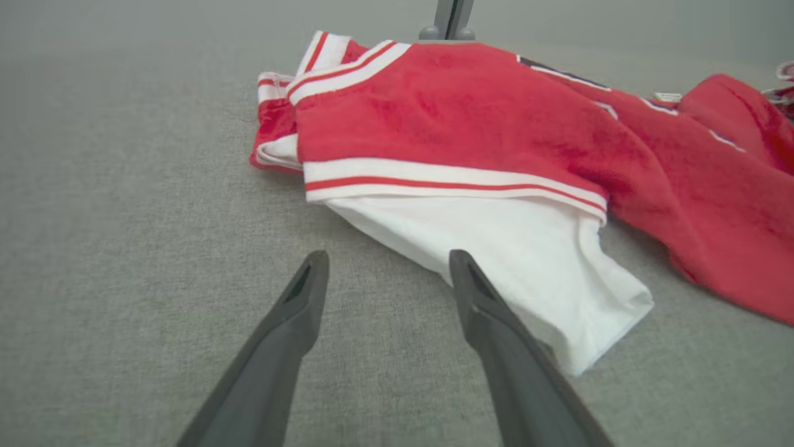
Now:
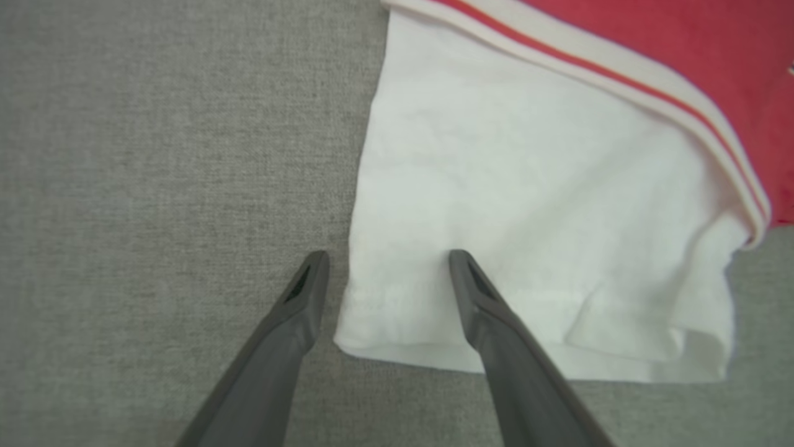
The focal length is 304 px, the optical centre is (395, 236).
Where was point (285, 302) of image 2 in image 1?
on the gripper
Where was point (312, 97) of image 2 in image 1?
[107, 400]
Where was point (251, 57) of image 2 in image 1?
[63, 365]
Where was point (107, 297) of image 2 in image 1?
out of view
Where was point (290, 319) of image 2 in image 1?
on the gripper
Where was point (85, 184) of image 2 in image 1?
out of view
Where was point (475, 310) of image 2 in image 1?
on the gripper
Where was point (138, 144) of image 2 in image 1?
out of view
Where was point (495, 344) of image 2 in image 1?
on the gripper
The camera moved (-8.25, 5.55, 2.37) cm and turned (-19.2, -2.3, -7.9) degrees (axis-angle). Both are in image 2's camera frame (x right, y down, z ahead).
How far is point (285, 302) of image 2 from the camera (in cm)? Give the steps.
Same point in image 1: it moves with the camera, so can't triangulate
Depth ≈ 8.1 cm
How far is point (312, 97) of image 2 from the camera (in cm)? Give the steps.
Same point in image 1: (107, 400)
Lens distortion: too large to triangulate
Depth ≈ 10.3 cm
